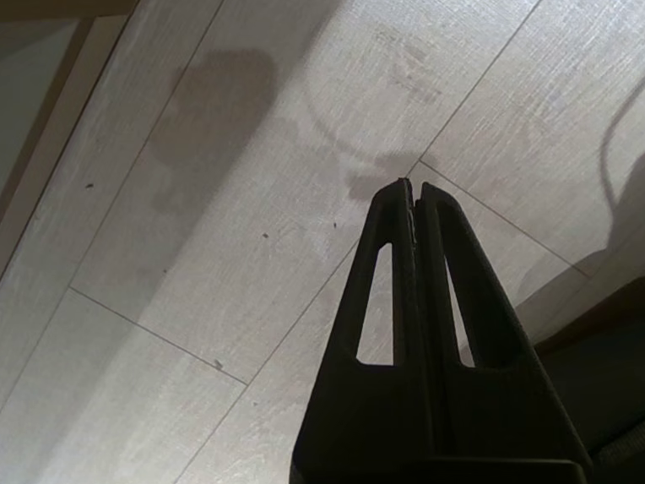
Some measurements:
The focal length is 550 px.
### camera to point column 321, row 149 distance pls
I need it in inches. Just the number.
18.0

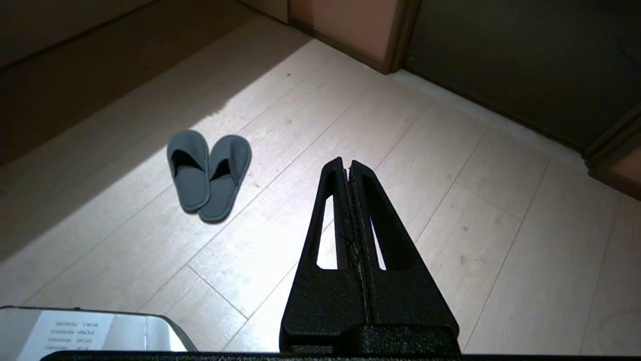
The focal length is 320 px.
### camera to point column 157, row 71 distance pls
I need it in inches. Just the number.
43.1

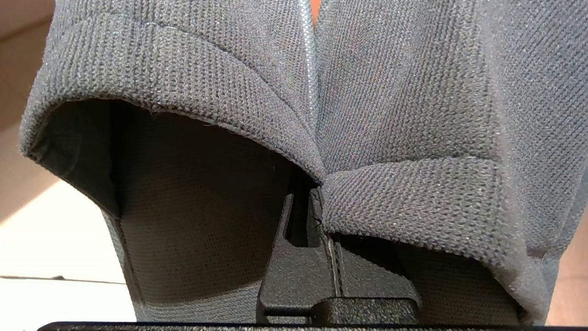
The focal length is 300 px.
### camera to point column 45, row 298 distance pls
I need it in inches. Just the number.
16.6

